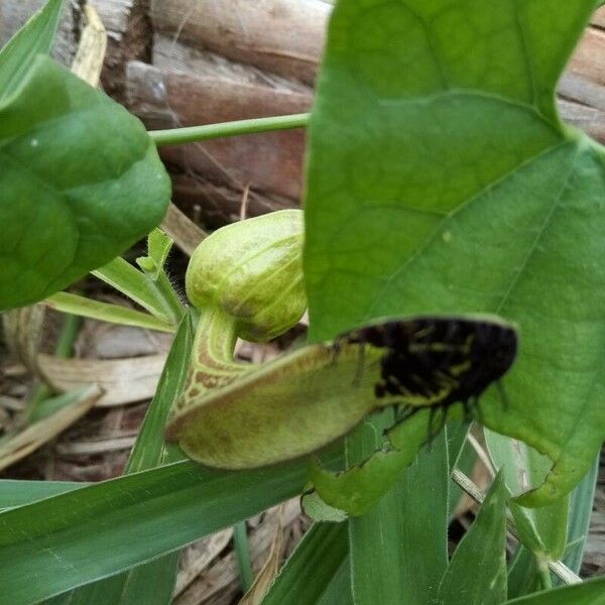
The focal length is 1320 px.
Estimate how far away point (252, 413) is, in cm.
15.0
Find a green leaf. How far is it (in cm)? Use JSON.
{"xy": [105, 312], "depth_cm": 23.6}
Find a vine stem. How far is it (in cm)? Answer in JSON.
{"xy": [229, 129], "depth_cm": 17.6}
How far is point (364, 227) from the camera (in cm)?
14.8
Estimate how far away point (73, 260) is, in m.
0.155
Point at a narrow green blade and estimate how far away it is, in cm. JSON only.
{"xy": [480, 557], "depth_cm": 18.5}
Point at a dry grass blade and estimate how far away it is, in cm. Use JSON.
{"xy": [511, 526], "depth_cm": 20.4}
